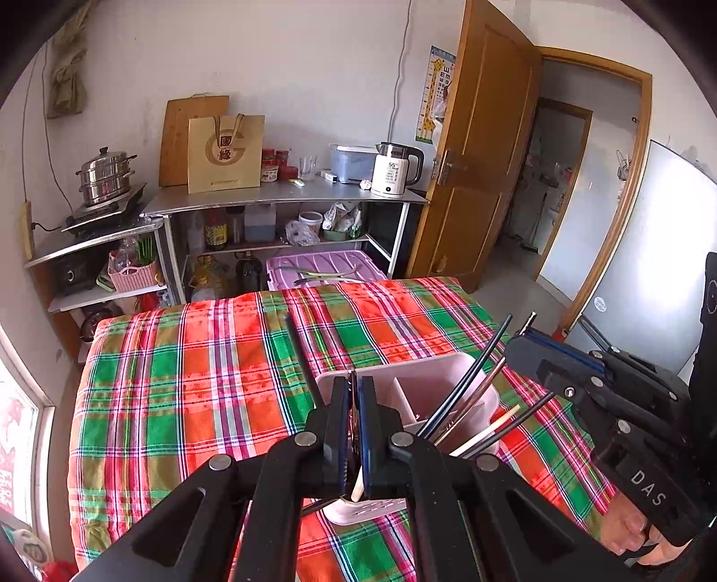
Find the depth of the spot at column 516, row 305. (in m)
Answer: 2.01m
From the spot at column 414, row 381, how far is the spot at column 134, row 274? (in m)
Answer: 1.06m
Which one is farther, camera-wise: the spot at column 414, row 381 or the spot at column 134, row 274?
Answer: The spot at column 134, row 274
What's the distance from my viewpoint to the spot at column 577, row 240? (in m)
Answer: 1.95m
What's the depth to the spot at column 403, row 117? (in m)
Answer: 1.28m
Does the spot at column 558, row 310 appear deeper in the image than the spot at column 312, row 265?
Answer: Yes
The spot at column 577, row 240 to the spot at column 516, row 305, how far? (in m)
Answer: 1.04m
